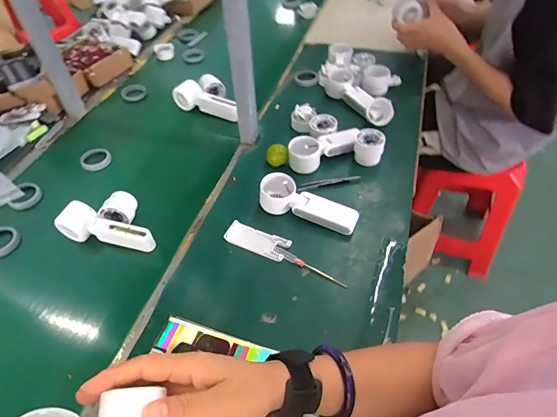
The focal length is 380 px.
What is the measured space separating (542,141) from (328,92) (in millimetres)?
512

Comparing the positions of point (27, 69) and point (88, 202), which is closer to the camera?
point (27, 69)

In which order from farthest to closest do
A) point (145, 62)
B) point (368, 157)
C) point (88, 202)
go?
point (145, 62)
point (88, 202)
point (368, 157)

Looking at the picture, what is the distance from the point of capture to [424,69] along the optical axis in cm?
98.7

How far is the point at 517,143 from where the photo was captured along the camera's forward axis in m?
0.942

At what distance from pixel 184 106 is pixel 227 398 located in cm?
75.3

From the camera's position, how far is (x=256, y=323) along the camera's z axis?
0.527m

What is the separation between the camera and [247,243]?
61.6 cm

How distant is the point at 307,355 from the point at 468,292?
119.9 cm

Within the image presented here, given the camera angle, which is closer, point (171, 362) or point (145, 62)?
point (171, 362)

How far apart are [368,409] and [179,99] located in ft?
2.519

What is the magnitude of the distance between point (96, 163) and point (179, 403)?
2.040 ft

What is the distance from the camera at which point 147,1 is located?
121.9cm

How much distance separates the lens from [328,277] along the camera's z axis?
1.876 ft

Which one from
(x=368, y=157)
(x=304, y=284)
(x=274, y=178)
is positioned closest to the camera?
(x=304, y=284)

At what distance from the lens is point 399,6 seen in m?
0.891

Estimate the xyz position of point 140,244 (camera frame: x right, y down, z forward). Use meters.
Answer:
(-0.225, 0.059, 0.615)

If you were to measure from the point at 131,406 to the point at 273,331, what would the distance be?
0.267m

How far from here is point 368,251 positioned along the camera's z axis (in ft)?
1.951

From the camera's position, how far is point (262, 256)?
599 millimetres

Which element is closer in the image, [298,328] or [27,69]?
[298,328]

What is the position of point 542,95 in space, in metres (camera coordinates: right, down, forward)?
(0.563, -0.241, 0.829)

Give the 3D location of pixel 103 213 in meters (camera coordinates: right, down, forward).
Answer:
(-0.294, 0.009, 0.635)
